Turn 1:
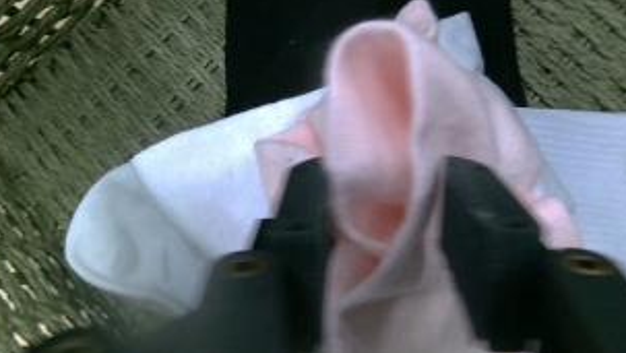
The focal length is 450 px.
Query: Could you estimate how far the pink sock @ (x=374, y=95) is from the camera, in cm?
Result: 11.6
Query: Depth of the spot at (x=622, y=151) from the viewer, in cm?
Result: 16.0
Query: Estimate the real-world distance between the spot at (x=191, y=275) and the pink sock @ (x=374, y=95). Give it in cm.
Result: 9.8
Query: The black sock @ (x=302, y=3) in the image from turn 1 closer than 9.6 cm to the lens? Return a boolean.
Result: false
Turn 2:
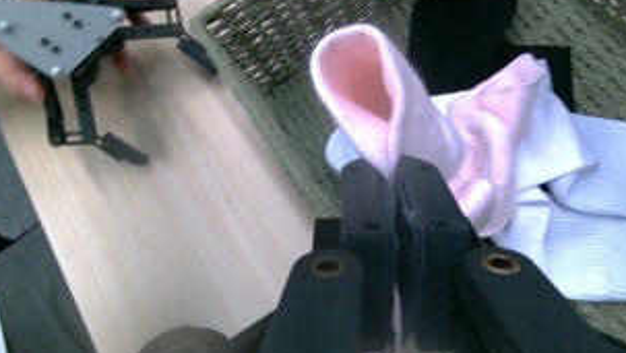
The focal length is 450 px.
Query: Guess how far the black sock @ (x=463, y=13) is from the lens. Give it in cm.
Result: 33.3
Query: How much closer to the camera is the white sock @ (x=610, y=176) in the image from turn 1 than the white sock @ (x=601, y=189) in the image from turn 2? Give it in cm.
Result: 11.4
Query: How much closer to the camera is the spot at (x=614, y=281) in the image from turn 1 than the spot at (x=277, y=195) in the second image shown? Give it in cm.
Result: 29.3
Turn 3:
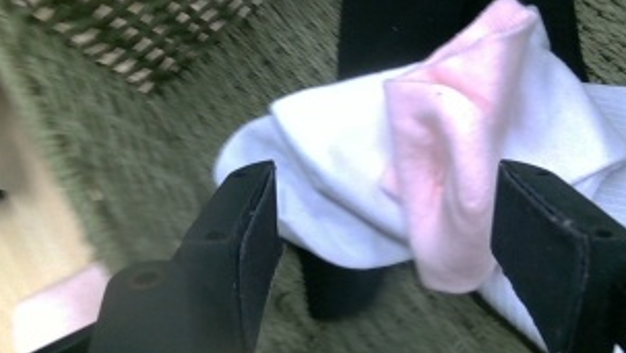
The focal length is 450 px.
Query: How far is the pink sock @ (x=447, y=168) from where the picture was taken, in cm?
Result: 15.6
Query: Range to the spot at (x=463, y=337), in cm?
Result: 19.2
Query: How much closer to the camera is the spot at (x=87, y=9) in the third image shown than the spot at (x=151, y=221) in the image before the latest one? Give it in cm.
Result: 17.5
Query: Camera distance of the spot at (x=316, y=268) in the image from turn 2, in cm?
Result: 7.3
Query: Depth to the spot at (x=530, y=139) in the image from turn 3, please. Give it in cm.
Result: 17.6
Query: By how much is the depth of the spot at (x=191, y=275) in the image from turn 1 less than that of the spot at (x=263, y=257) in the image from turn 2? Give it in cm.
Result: 17.9
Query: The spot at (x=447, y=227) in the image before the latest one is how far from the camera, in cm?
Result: 7.8
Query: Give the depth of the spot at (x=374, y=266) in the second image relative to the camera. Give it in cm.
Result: 8.0
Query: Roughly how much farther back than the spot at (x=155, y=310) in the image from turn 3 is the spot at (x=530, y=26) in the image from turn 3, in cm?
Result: 9.7
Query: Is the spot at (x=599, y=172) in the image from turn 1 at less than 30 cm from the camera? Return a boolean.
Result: true
